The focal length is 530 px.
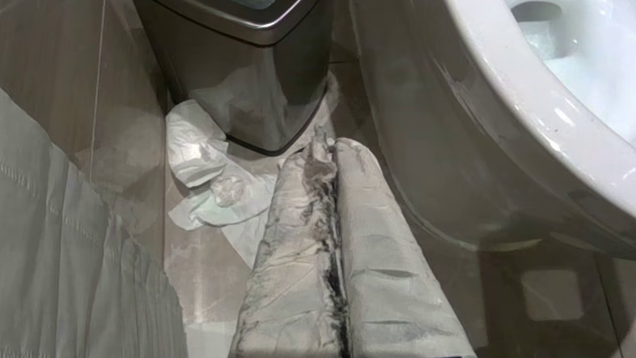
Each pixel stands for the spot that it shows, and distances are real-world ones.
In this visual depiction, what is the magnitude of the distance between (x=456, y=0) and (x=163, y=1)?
316 millimetres

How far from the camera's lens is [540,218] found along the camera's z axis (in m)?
0.56

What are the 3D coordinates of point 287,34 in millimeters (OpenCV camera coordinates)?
(-34, -160, 584)

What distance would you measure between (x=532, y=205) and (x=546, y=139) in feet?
0.36

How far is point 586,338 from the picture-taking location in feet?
2.33

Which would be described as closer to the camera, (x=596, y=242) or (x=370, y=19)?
(x=596, y=242)

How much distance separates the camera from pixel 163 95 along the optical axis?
81.5 centimetres

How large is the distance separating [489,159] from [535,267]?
0.886 ft

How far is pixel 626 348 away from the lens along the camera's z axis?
705mm

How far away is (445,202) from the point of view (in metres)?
0.74

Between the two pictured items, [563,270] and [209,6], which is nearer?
[209,6]

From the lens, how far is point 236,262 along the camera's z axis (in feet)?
2.58

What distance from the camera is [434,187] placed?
2.400 ft

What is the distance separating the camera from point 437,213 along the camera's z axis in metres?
0.79

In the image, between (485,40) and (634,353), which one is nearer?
(485,40)

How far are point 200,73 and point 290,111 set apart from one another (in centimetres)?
14.2

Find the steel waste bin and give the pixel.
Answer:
(233,11)

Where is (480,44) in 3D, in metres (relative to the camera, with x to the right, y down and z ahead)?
(0.144, -0.121, 0.484)
